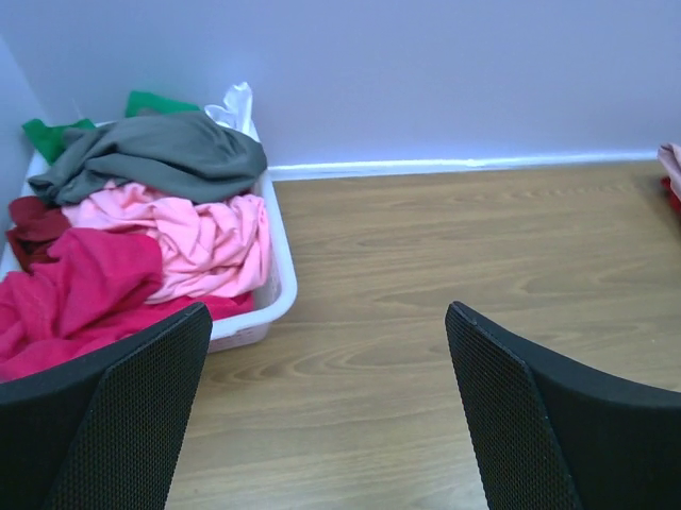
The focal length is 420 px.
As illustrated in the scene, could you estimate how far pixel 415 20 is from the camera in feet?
1.70

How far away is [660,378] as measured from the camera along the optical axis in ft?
1.49

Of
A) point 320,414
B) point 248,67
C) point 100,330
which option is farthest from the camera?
point 248,67

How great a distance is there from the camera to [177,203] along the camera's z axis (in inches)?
16.05

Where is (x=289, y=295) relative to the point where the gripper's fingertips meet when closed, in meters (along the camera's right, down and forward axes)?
(-0.042, 0.014, 0.232)

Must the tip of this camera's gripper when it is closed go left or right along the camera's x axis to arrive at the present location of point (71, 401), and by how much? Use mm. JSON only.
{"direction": "left", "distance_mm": 43}

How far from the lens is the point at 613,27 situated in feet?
1.82

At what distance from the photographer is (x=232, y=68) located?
0.54 meters

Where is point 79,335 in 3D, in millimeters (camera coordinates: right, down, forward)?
(-216, 61, 337)

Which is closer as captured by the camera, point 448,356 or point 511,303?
point 448,356

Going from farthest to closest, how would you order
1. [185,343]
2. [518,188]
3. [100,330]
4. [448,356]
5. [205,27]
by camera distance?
[518,188] → [205,27] → [448,356] → [100,330] → [185,343]

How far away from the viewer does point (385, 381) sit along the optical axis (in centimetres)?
44.2

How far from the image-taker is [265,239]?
433 mm

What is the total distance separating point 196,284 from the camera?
38.3cm

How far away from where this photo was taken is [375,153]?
0.67 meters

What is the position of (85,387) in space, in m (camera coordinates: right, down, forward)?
(-0.049, 0.024, 0.079)

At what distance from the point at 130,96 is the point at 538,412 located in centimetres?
61.1

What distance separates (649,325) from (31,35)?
0.81 meters

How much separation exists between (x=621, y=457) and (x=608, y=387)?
0.02 m

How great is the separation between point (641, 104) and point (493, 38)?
305 millimetres

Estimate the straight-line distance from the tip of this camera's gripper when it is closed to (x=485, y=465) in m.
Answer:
0.07

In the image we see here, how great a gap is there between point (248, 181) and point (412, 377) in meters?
0.28

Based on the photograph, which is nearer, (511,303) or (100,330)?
(100,330)

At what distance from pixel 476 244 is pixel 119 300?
0.44 meters

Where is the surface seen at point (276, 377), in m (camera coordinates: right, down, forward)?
(-0.071, 0.124, 0.440)

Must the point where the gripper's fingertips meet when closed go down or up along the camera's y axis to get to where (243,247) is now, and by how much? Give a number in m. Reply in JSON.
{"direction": "up", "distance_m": 0.032}

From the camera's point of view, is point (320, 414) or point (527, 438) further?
point (320, 414)
